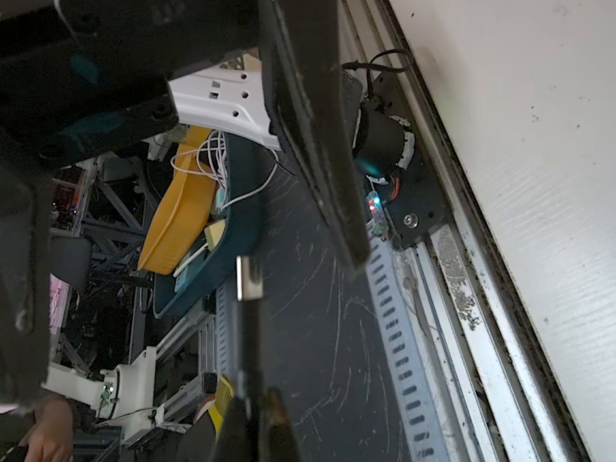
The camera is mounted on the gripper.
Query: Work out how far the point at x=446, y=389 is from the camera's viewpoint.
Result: Roughly 39.0 cm.
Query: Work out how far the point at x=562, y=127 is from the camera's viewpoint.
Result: Roughly 34.2 cm.
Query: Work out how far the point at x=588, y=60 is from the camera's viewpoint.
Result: Roughly 33.3 cm.
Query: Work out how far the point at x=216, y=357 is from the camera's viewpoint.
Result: Roughly 74.8 cm.
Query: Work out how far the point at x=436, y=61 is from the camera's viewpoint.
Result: Roughly 45.4 cm.
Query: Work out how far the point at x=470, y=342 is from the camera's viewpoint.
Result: Roughly 37.8 cm.
